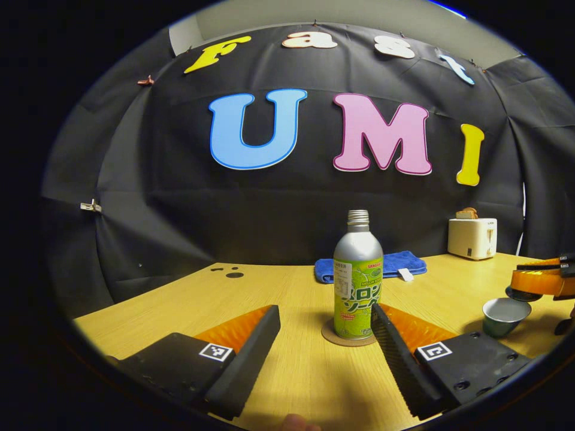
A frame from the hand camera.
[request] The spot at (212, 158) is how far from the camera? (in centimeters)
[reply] approximately 57.7 cm
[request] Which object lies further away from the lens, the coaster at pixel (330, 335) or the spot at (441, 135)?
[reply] the spot at (441, 135)
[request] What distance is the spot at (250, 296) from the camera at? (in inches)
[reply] approximately 16.4 in
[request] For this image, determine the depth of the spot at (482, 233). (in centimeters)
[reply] approximately 40.4 cm
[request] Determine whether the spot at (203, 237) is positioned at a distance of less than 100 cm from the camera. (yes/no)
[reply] yes
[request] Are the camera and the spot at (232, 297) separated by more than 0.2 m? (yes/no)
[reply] yes
